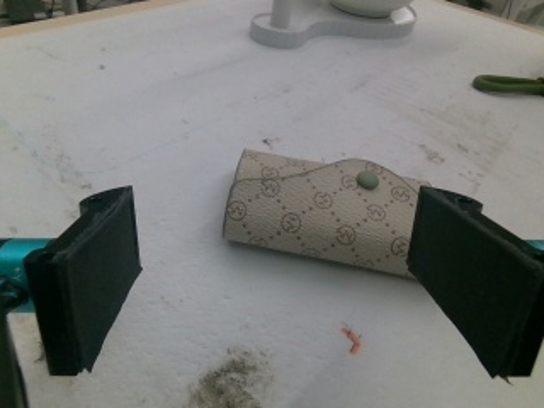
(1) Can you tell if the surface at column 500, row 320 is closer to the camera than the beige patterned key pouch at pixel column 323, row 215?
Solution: Yes
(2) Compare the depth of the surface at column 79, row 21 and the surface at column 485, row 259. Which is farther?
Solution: The surface at column 79, row 21
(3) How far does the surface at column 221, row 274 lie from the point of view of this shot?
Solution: 16.8 centimetres
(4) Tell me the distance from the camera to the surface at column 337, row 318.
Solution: 16.3 centimetres
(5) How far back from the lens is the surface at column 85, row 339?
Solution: 7.0 centimetres
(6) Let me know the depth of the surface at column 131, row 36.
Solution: 34.1 centimetres
